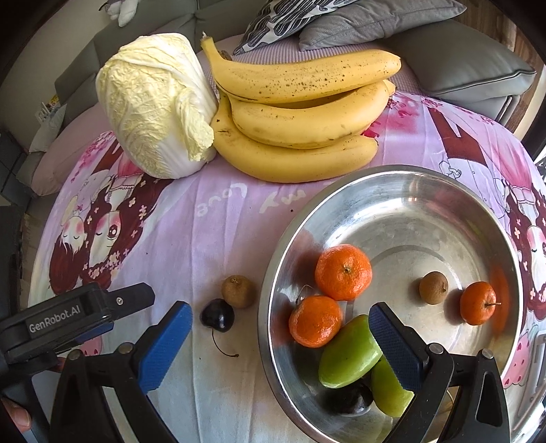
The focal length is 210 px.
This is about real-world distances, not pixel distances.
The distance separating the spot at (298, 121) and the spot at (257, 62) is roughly 331 mm.
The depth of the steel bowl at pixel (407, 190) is 158 mm.
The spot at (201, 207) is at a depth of 211 mm.
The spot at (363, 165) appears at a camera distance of 199 mm.
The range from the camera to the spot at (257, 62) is 361 mm.
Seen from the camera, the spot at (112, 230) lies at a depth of 229 mm.
